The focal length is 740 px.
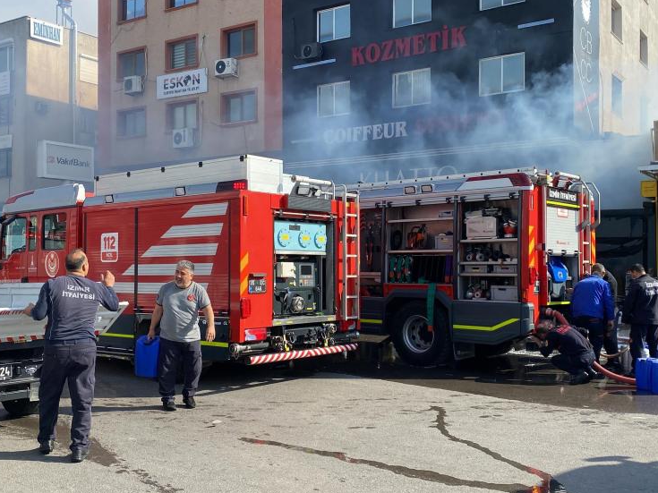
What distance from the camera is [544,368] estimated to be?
11.1 metres

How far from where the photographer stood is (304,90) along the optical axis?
25.0 m

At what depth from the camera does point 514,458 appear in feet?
19.6

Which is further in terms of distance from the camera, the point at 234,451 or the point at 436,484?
the point at 234,451

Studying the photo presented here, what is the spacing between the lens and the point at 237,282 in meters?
9.03

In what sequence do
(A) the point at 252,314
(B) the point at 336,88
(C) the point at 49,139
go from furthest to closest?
1. (C) the point at 49,139
2. (B) the point at 336,88
3. (A) the point at 252,314

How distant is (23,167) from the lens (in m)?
37.1

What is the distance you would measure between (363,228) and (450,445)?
259 inches

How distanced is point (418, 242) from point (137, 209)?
4.45 meters

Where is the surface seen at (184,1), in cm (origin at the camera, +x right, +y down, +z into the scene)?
(-561, -955, 2879)

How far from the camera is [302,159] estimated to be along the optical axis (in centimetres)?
2492

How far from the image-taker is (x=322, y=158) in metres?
24.4

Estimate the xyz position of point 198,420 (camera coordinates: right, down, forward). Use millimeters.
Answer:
(-1318, 1760, 7451)

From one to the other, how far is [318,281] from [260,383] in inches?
65.5

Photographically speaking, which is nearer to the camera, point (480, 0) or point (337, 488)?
point (337, 488)

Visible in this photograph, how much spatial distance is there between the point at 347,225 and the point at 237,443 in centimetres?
491

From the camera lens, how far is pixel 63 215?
11.3 meters

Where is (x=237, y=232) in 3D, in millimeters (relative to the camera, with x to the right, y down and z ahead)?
(-1118, -175, 9048)

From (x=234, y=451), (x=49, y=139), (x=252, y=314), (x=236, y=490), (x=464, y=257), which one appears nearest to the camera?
(x=236, y=490)

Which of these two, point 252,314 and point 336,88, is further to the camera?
point 336,88

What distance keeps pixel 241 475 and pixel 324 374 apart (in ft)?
16.3

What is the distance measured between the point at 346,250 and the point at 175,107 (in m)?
20.2

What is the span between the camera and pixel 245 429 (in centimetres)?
707
